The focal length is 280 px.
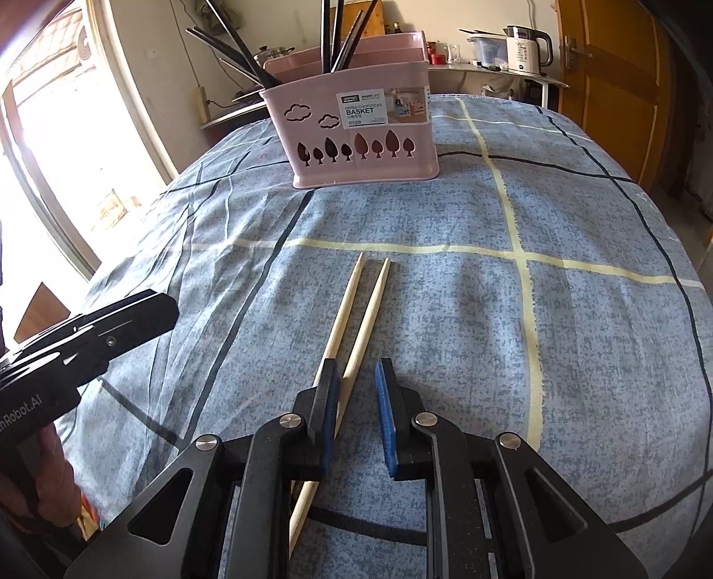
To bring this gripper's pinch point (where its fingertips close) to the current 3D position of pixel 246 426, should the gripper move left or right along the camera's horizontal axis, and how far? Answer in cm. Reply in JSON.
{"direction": "left", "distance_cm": 5.6}

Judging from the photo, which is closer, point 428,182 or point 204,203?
point 428,182

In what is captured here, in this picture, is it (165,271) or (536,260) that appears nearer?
(536,260)

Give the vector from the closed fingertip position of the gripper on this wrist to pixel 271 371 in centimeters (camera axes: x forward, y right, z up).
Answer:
(0.9, -4.5, -0.2)

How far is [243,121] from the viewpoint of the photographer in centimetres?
125.0

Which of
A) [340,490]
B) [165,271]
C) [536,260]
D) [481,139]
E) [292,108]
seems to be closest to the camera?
[340,490]

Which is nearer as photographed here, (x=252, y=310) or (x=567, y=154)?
(x=252, y=310)

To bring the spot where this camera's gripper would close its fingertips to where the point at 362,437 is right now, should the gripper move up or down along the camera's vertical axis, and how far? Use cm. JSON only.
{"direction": "down", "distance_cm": 2.4}

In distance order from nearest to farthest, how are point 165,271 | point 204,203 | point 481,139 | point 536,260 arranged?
1. point 536,260
2. point 165,271
3. point 481,139
4. point 204,203

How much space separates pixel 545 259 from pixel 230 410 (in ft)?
0.679

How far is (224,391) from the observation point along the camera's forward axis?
0.445ft

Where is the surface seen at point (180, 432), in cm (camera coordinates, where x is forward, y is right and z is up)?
(12.2, -10.2, -7.8)

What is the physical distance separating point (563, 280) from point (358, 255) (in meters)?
0.135

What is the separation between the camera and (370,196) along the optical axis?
217 mm

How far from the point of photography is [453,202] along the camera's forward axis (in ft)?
0.631

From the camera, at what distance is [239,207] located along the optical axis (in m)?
0.255

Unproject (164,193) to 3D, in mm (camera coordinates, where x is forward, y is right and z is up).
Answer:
(385, -346, 192)

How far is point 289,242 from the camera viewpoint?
0.662ft

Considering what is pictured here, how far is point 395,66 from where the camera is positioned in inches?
5.88

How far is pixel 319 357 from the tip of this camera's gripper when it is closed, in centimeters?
2.2

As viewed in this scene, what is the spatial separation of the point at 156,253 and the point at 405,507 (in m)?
0.328

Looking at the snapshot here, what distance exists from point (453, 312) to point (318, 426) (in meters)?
0.091

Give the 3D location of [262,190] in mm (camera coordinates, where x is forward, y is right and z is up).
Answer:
(261, -97, 114)

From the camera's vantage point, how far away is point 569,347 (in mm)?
108

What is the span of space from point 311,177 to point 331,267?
0.421 ft

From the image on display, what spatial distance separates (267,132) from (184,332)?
0.461 metres

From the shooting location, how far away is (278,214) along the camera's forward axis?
229 mm
